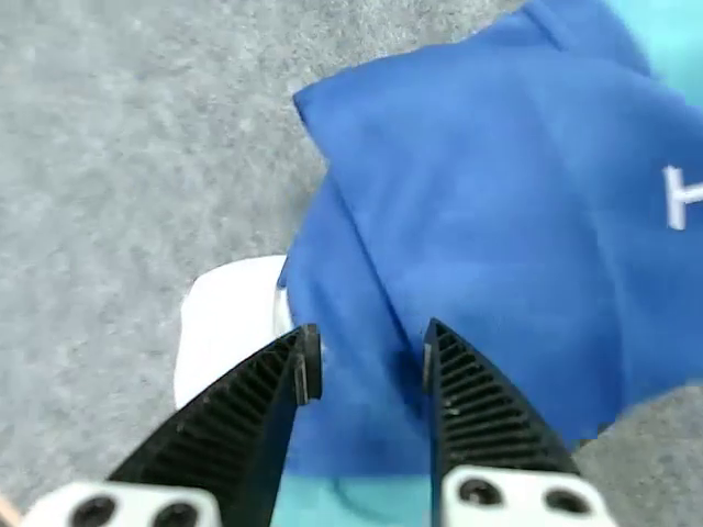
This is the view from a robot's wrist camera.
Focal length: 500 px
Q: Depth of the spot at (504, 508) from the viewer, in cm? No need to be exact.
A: about 7 cm
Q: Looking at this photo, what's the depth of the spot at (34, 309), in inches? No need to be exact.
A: about 9 in
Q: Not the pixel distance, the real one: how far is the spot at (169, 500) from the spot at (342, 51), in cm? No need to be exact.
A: about 18 cm
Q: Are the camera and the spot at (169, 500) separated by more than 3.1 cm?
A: yes
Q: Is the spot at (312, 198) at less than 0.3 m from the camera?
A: yes
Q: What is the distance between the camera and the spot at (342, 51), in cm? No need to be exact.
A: about 20 cm
